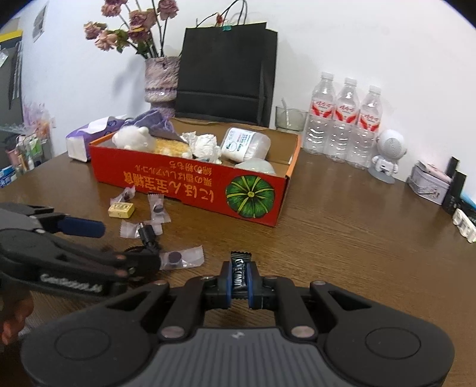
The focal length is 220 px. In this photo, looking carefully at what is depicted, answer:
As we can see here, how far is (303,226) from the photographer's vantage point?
0.932 feet

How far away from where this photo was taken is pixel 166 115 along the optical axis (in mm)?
617

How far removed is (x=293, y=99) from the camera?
0.538 m

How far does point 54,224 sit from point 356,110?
606 mm

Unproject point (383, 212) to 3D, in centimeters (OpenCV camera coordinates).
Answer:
(26.1, -0.4, 33.7)

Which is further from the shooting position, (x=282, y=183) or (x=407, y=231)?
(x=407, y=231)

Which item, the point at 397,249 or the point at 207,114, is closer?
the point at 397,249

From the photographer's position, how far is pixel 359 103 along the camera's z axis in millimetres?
441

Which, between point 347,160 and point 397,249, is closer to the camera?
point 397,249

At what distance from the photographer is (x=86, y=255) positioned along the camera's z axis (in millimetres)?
107

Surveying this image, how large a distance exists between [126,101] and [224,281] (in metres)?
0.967

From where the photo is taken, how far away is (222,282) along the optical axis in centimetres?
9.7

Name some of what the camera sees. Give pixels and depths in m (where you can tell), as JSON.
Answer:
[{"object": "glass", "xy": [289, 117]}, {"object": "yellow block", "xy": [121, 210], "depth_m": 0.258}, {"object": "red cardboard box", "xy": [190, 185], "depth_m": 0.274}, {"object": "black candy bar", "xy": [240, 272], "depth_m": 0.122}, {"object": "black paper bag", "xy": [226, 65], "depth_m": 0.461}]

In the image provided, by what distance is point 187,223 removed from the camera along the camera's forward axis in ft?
0.878

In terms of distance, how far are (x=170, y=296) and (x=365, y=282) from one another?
0.213m

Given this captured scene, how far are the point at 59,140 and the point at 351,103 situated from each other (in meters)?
1.800

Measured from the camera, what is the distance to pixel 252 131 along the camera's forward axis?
0.429 metres

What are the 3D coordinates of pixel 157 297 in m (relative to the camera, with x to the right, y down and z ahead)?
(-0.031, 0.031, 0.075)
